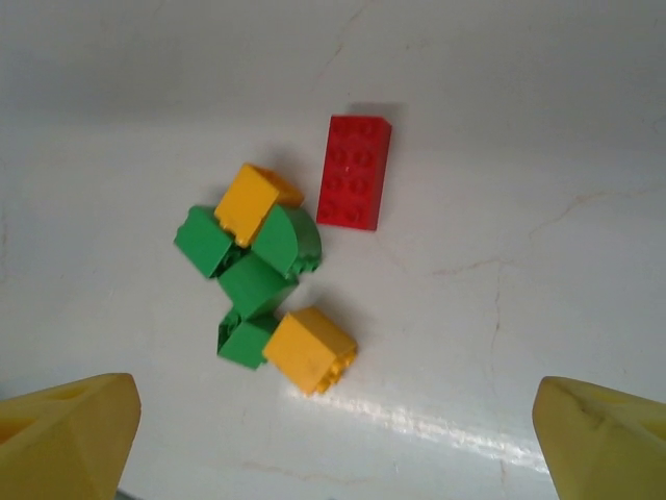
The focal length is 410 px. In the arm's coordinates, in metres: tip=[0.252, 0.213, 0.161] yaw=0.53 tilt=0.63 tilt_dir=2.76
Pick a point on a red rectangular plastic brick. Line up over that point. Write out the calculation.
Red rectangular plastic brick: pixel (354, 172)
Spot straight below the gripper: (443, 314)
Gap right in the image ≈ -0.046 m
Gap up in the image ≈ 0.080 m
Image right, in the arm's axes = (cos(yaw), sin(yaw)) = (cos(0.53), sin(0.53)) = (0.863, 0.506)
Image up, in the arm's axes = (-sin(yaw), cos(yaw)) = (-0.506, 0.863)
Move = gap right × image right + gap up × image up = -0.046 × (0.863, 0.506) + 0.080 × (-0.506, 0.863) = (-0.080, 0.046) m
Goal = tip + move = (0.252, 0.213) + (-0.080, 0.046) = (0.172, 0.259) m
Distance to move = √((-0.080)² + 0.046²) = 0.092 m
Lined up to begin with (within 0.02 m)? 0.092 ≥ 0.02, so no
